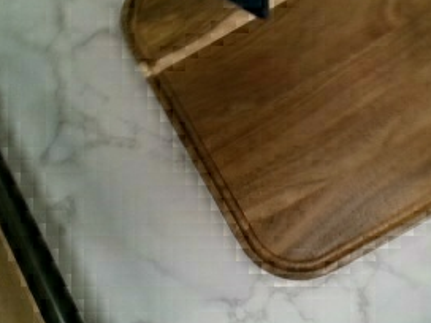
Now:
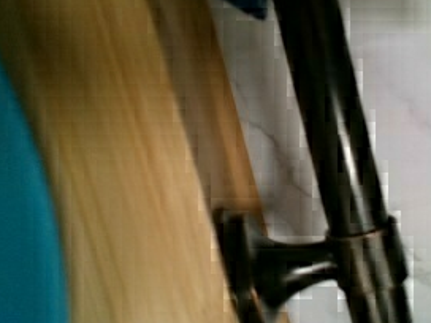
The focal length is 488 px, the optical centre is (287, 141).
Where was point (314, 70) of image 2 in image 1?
[33, 278]
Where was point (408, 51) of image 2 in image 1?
[143, 232]
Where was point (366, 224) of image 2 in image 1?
out of view
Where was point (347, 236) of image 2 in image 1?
out of view
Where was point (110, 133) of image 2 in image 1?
out of view
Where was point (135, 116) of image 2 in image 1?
out of view
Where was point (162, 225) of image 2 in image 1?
out of view
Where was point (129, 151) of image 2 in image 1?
out of view
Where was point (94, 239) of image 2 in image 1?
out of view
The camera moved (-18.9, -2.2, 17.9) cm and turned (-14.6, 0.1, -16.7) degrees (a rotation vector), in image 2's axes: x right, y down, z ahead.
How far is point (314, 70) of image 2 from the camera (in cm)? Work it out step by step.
In image 1: (33, 278)
Lens distortion: small
Corrected for the turn = (33, 278) rotated by (14.6, -0.1, 16.7) degrees = (26, 75)
Parallax in x = 26 - 314 = -288 px
Pixels from centre = 26 - 287 = -261 px
Depth = (focal length × move right - pixels from centre × move ahead) / parallax = (488 × (-18.9) - (-261) × 17.9) / (-288) = (-9223.2 - (-4671.9)) / (-288) = -4551.3 / (-288) = 15.8 cm
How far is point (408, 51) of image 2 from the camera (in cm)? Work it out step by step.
In image 1: (143, 232)
Lens distortion: small
Corrected for the turn = (143, 232) rotated by (14.6, -0.1, 16.7) degrees = (141, 63)
Parallax in x = 141 - 408 = -267 px
Pixels from centre = 141 - 287 = -146 px
Depth = (focal length × move right - pixels from centre × move ahead) / parallax = (488 × (-18.9) - (-146) × 17.9) / (-267) = (-9223.2 - (-2613.4)) / (-267) = -6609.8 / (-267) = 24.8 cm
